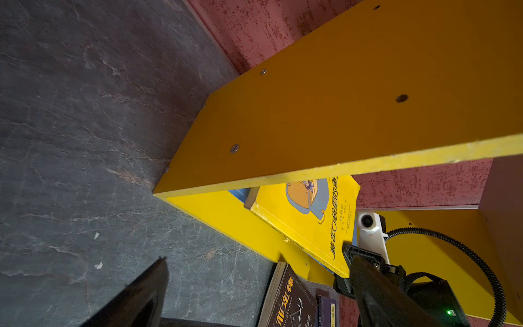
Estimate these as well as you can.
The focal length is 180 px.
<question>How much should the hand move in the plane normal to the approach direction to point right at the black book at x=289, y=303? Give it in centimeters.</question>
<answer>Right 7.2 centimeters and down 36.8 centimeters.</answer>
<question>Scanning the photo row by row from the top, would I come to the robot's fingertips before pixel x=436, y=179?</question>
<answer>No.</answer>
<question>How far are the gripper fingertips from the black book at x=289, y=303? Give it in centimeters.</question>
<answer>41.5 centimeters.</answer>
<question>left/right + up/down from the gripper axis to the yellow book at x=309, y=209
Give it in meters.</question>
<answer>Right 0.065 meters and down 0.065 meters.</answer>
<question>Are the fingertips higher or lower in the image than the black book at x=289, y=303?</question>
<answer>Higher.</answer>
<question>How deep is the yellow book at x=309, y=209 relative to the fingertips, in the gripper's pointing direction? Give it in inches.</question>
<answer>4.7 inches.</answer>
